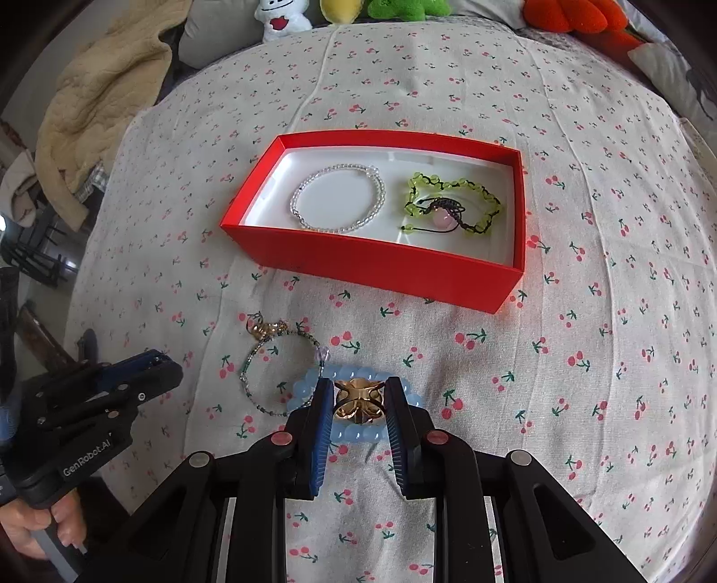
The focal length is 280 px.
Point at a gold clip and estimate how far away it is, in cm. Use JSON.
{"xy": [358, 401], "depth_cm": 14.1}
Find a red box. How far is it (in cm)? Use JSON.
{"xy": [381, 269], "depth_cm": 14.9}
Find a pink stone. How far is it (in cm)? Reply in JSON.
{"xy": [443, 219], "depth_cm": 14.1}
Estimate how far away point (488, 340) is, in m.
0.151
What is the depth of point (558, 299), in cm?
14.8
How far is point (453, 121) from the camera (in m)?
0.196
